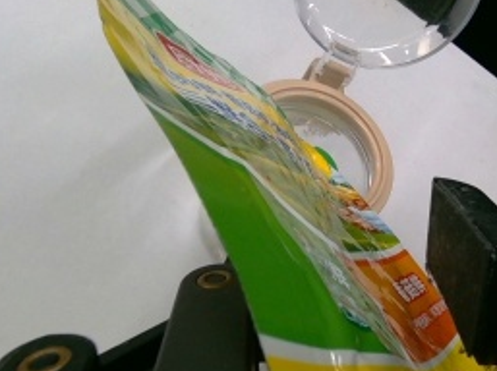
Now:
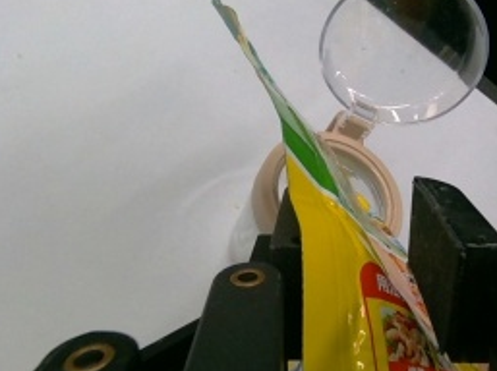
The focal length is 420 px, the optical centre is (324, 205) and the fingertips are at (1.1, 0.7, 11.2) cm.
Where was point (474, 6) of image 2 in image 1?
out of view
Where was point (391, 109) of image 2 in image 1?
[375, 50]
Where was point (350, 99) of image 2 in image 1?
[328, 40]
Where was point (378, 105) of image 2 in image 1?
[359, 47]
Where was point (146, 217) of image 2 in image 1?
[100, 191]
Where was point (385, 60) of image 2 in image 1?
out of view
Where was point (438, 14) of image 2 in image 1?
out of view
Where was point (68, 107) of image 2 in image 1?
out of view
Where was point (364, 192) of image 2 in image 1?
[347, 148]
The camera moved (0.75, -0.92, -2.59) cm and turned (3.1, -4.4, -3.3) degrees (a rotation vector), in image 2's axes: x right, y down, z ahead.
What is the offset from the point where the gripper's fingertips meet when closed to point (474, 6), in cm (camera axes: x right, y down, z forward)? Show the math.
In image 1: out of view, so can't triangulate
Depth ≈ 17.9 cm
Right of the camera ≈ 6.5 cm
Down from the camera ≈ -8.6 cm
From the fingertips = (right, down, depth) - fingertips = (6.5, -8.6, 17.9) - (1.1, 0.7, 11.2) = (5.4, -9.3, 6.7) cm
Between the fingers? no
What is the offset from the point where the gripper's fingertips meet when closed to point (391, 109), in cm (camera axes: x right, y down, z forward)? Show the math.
In image 1: (375, 50)
Lens distortion: small
With the camera's turn undone = (375, 50) rotated by (-3.1, 4.4, 3.3) degrees = (415, 78)
Shift in y = 78 - 109 = -31 px
Pixels from centre = 78 - 205 = -127 px
Depth = (focal length × move down - pixels from centre × move ahead) / shift = (420 × (-0.92) - (-127) × (-2.59)) / (-31) = (-386.4 - 328.93) / (-31) = -715.33 / (-31) = 23.1 cm
Right of the camera = (x - centre x) × depth / focal length = (391 - 324) × 23.1 / 420 = 3.7 cm
Down from the camera = (y - centre y) × depth / focal length = (109 - 205) × 23.1 / 420 = -5.3 cm
From the fingertips = (right, down, depth) - fingertips = (3.7, -5.3, 23.1) - (1.1, 0.7, 11.2) = (2.6, -6.0, 11.9) cm
Between the fingers? no
